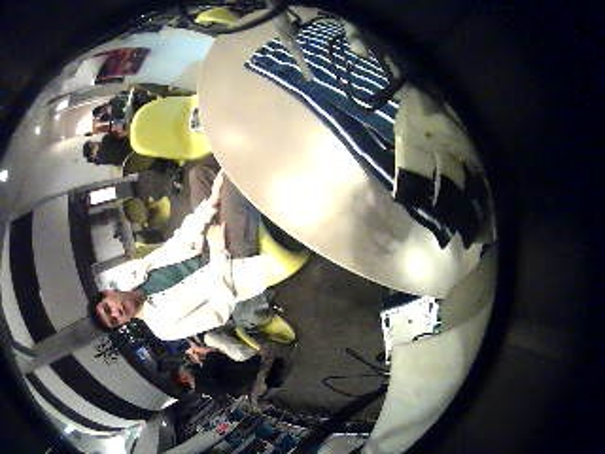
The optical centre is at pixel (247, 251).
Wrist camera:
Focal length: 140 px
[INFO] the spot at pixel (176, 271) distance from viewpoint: 64 cm.
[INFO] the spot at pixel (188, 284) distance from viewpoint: 58 cm.
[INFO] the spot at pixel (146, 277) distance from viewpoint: 60 cm.
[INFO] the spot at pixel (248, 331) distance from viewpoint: 126 cm.
